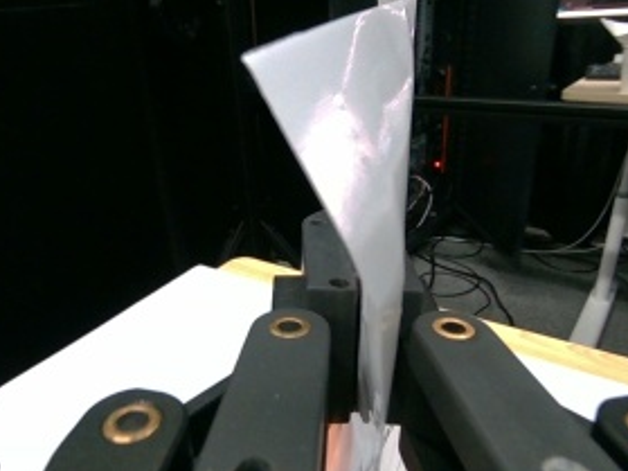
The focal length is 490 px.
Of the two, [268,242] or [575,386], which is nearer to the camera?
[575,386]

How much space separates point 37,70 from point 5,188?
275 millimetres

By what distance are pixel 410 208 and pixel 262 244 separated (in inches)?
27.42

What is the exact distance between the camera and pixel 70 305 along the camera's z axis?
1262 millimetres

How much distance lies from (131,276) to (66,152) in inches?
15.94

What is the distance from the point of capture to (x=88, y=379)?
477mm

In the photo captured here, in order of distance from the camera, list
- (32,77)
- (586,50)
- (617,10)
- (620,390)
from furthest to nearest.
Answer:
(586,50) → (617,10) → (32,77) → (620,390)

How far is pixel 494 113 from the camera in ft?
3.499

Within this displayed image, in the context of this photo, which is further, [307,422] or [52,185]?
[52,185]

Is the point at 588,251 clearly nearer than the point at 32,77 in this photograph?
No

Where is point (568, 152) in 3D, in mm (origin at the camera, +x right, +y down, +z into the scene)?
(945, -311, 1837)

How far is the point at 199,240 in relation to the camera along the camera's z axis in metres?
1.601

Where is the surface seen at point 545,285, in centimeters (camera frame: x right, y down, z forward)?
(82.6, 17.7, 176.7)

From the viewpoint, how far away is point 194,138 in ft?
4.946

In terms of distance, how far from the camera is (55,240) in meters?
1.194

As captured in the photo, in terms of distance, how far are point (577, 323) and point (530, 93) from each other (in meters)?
0.721

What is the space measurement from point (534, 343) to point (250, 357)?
19.82 inches

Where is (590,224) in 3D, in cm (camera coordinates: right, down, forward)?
(104.7, -4.3, 187.3)

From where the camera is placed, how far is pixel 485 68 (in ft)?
5.837

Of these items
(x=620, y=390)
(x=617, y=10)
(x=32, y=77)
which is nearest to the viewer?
(x=620, y=390)

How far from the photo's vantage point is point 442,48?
77.23 inches

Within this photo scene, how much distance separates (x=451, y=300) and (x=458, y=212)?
1.600ft

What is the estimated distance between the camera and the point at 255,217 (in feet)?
5.242
